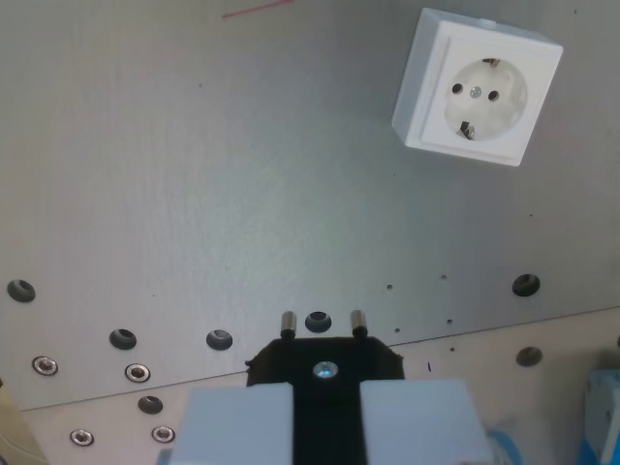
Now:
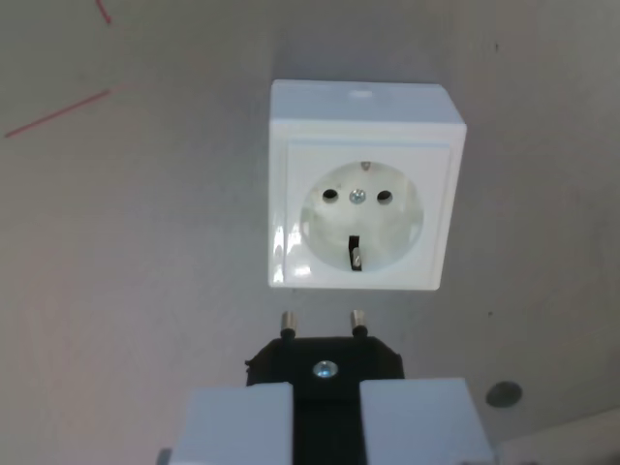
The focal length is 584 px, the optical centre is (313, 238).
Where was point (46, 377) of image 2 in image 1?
[192, 217]
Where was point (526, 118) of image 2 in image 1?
[586, 66]
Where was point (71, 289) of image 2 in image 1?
[233, 146]
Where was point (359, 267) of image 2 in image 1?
[472, 138]
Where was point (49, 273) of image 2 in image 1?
[221, 131]
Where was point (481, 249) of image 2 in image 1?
[536, 162]
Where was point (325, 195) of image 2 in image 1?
[454, 88]
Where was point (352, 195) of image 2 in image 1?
[471, 91]
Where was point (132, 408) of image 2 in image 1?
[248, 254]
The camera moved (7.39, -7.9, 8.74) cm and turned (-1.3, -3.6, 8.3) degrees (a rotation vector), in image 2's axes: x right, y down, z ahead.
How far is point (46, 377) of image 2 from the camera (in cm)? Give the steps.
Same point in image 1: (192, 217)
Lens distortion: small
With the camera's turn undone = (192, 217) rotated by (1.3, 3.6, -8.3) degrees = (227, 219)
Shift in x = 227 - 46 = 181 px
Pixels from centre = 227 - 313 = -86 px
Depth = (focal length × move right - pixels from centre × move ahead) / shift = (584 × 7.39 - (-86) × 8.74) / 181 = (4315.76 - (-751.64)) / 181 = 5067.4 / 181 = 28.0 cm
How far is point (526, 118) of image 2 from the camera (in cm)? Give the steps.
Same point in image 1: (586, 66)
Lens distortion: small
With the camera's turn undone = (586, 66) rotated by (1.3, 3.6, -8.3) degrees = (604, 4)
Shift in y = 4 - 118 = -114 px
Pixels from centre = 4 - 238 = -234 px
Depth = (focal length × move down - pixels from centre × move ahead) / shift = (584 × (-7.9) - (-234) × 8.74) / (-114) = (-4613.6 - (-2045.16)) / (-114) = -2568.44 / (-114) = 22.5 cm
